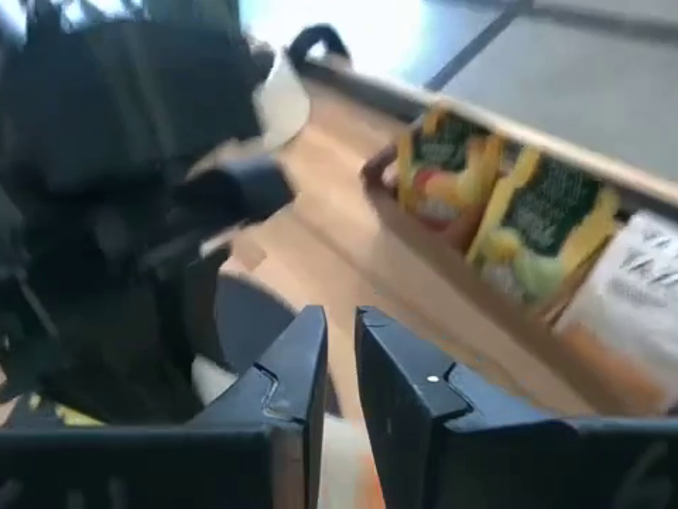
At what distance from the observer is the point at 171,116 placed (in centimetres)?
10.0

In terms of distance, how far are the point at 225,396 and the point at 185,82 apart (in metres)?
0.07

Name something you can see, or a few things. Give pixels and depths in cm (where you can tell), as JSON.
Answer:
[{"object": "packet", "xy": [346, 474]}, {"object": "wooden tray", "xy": [519, 328], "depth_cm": 29.4}]

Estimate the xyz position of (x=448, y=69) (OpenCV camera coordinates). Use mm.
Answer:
(402, -685, 1729)

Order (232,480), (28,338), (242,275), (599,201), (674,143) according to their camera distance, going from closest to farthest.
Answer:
(232,480)
(28,338)
(599,201)
(242,275)
(674,143)

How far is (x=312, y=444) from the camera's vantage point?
0.07 meters

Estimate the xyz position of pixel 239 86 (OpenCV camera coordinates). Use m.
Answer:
(-0.026, -0.044, 0.117)

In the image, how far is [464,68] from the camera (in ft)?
5.58

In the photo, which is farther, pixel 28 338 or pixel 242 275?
pixel 242 275

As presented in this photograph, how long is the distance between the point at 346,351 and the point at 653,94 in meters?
1.42

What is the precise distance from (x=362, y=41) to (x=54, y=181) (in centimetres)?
216.8

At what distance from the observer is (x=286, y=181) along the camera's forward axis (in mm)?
199

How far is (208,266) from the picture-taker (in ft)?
0.49

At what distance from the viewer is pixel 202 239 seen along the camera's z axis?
0.17 meters

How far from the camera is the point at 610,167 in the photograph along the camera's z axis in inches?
13.28

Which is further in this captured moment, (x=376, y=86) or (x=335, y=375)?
(x=376, y=86)

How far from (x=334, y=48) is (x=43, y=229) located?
514 millimetres

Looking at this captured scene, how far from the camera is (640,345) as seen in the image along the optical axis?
0.812 feet
